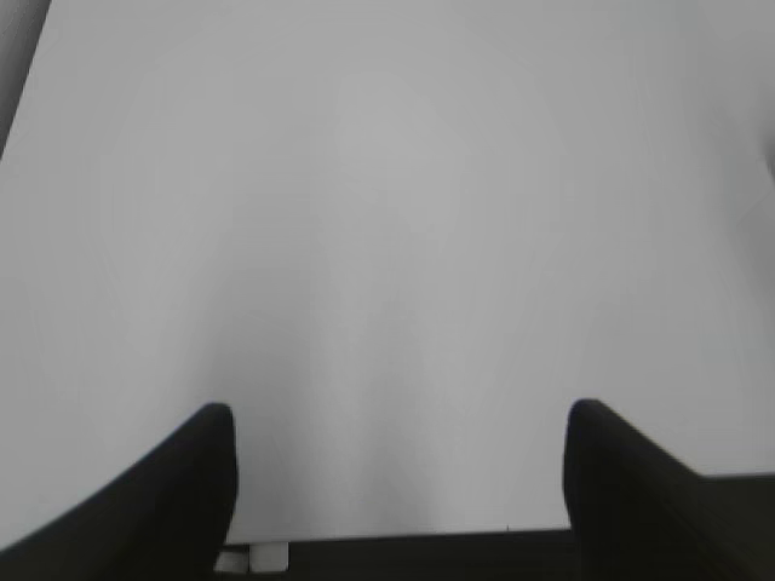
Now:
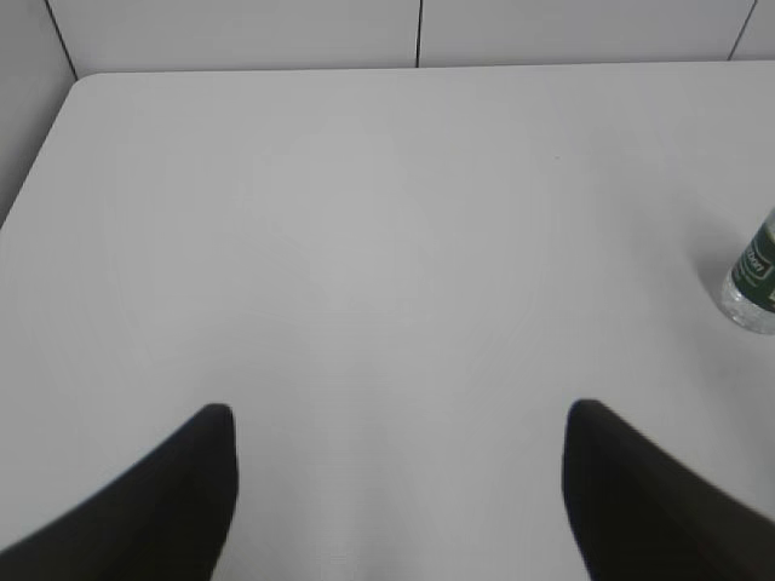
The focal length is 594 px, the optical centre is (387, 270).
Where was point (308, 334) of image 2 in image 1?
[357, 225]
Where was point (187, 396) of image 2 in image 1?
[240, 282]
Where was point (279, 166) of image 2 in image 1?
[323, 33]
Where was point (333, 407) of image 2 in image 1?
[383, 300]
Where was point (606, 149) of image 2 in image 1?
[685, 24]
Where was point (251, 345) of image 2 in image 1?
[300, 233]
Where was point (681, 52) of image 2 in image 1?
out of view
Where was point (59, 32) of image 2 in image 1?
out of view
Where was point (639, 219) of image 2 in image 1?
[714, 110]
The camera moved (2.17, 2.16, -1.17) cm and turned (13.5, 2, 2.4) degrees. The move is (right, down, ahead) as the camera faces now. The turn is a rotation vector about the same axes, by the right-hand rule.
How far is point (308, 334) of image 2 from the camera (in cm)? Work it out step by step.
Same point in image 1: (357, 225)
Lens distortion: small
Corrected for the turn = (357, 225) rotated by (-13.5, -2, -2.4) degrees = (337, 368)
Parallax in y = 368 - 334 = 34 px
Pixels from centre = 368 - 270 = 98 px
Depth = (focal length * move down - pixels from centre * move ahead) / parallax = (594 * 2.16 - 98 * (-1.17)) / 34 = (1283.04 - (-114.66)) / 34 = 1397.7 / 34 = 41.1 cm
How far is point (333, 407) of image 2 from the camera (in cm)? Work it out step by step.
Same point in image 1: (383, 300)
Lens distortion: small
Corrected for the turn = (383, 300) rotated by (-13.5, -2, -2.4) degrees = (366, 445)
Parallax in y = 445 - 407 = 38 px
Pixels from centre = 445 - 270 = 175 px
Depth = (focal length * move down - pixels from centre * move ahead) / parallax = (594 * 2.16 - 175 * (-1.17)) / 38 = (1283.04 - (-204.75)) / 38 = 1487.79 / 38 = 39.2 cm
